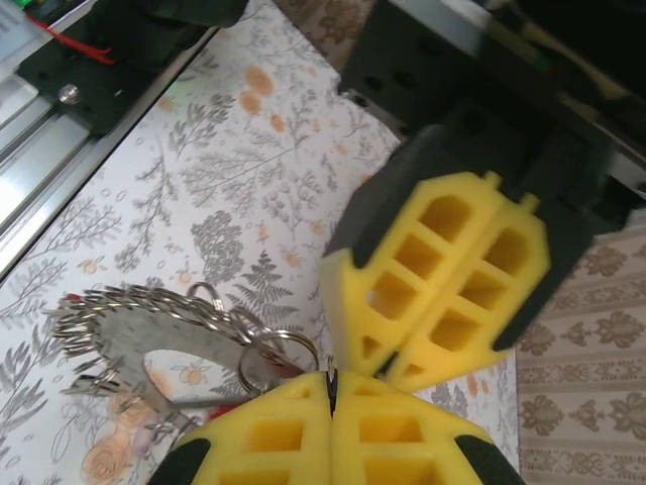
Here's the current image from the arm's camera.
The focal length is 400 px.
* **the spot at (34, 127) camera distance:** 28.8 centimetres
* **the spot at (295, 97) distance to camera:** 50.3 centimetres
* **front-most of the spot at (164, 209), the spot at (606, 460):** The spot at (164, 209)
